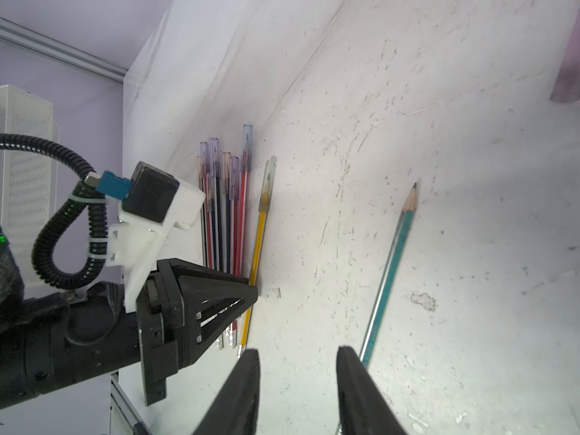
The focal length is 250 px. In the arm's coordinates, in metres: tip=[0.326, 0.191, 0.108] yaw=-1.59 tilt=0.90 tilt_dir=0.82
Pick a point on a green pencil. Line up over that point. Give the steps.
Green pencil: pixel (387, 271)
Going straight down, the gripper lands at: (395, 312)
Error right in the image: about -0.003 m
Error up in the image: about 0.024 m
Image right, in the arm's axes = (cos(yaw), sin(yaw)) = (cos(-1.59), sin(-1.59)) = (-0.019, -1.000)
Image up, in the arm's axes = (-sin(yaw), cos(yaw)) = (1.000, -0.019)
Move = error right * image right + error up * image up = -0.003 * (-0.019, -1.000) + 0.024 * (1.000, -0.019) = (0.024, 0.003) m
Target = tip + move = (0.326, 0.191) + (0.024, 0.003) = (0.350, 0.194) m
Length of the move = sqrt(0.024^2 + 0.003^2) = 0.024 m
Lined up before moving (within 0.02 m)? 0.024 >= 0.02, so no
